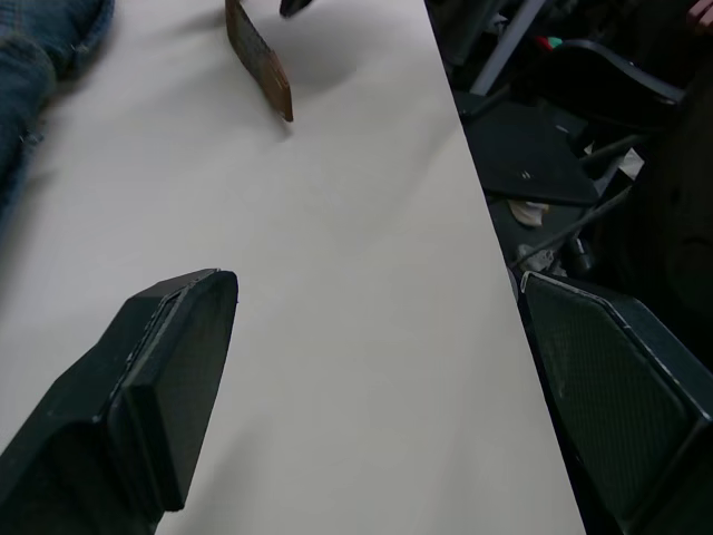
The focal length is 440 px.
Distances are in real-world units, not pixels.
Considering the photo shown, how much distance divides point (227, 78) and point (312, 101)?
59 mm

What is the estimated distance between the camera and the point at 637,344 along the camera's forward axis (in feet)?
0.21

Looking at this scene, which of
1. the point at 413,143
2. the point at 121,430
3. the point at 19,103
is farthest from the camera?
the point at 413,143

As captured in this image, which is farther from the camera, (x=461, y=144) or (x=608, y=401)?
(x=461, y=144)

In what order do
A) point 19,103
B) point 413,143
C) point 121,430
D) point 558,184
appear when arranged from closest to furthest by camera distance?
point 121,430 < point 19,103 < point 413,143 < point 558,184

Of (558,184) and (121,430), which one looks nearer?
(121,430)

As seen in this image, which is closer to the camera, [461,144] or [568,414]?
[568,414]

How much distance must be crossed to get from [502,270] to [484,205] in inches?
2.14

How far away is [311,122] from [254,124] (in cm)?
3.9

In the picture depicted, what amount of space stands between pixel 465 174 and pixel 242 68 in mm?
174

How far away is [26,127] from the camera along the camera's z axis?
0.20 meters

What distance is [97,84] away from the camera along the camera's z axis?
0.25m

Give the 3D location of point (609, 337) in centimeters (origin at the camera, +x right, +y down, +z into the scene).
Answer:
(4.1, 1.2, 7.1)

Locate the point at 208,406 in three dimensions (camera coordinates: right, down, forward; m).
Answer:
(-0.028, 0.026, 0.082)

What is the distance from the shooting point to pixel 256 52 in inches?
11.28

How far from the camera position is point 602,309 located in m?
0.07

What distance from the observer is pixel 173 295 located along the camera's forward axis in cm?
7.4

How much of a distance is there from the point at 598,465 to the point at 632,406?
1.4cm

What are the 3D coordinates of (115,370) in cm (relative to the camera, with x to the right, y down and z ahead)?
(-3.3, 1.4, 5.9)

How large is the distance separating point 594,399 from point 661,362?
0.01 metres

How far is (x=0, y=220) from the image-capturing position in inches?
6.50

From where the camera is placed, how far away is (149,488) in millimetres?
64

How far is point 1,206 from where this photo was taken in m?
0.17
